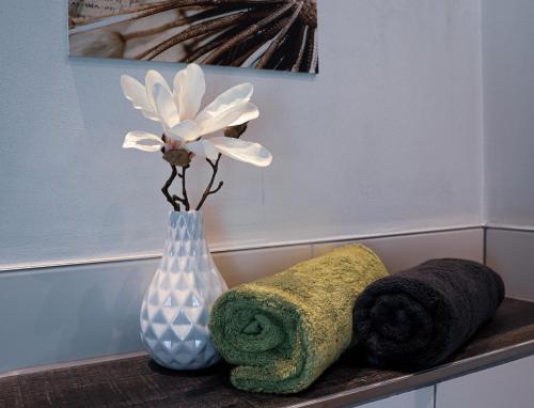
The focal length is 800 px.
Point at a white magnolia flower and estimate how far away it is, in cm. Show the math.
Location: (190, 118)
Edge pixels: (124, 94), (271, 155)
Apparent span = √((271 - 124)² + (155 - 94)²) = 159 px
Physical span ≈ 18.1 cm
Depth = focal length · physical span / apparent span = 800 · 18.1 / 159 = 91.1 cm
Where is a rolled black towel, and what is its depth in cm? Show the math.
Location: (425, 312)
Edge pixels: (357, 342), (501, 279)
Apparent span = √((501 - 357)² + (342 - 279)²) = 157 px
Physical span ≈ 17.9 cm
Depth = focal length · physical span / apparent span = 800 · 17.9 / 157 = 91.2 cm
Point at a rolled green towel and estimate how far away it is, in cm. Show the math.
Location: (293, 319)
Edge pixels: (231, 377), (378, 257)
Apparent span = √((378 - 231)² + (377 - 257)²) = 190 px
Physical span ≈ 20.8 cm
Depth = focal length · physical span / apparent span = 800 · 20.8 / 190 = 87.6 cm
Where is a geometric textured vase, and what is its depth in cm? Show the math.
Location: (182, 298)
Edge pixels: (176, 369), (189, 212)
Apparent span = √((189 - 176)² + (369 - 212)²) = 158 px
Physical span ≈ 18.0 cm
Depth = focal length · physical span / apparent span = 800 · 18.0 / 158 = 91.1 cm
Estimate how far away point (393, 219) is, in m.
1.202
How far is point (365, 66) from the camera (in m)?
1.173
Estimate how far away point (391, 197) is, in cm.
119.9
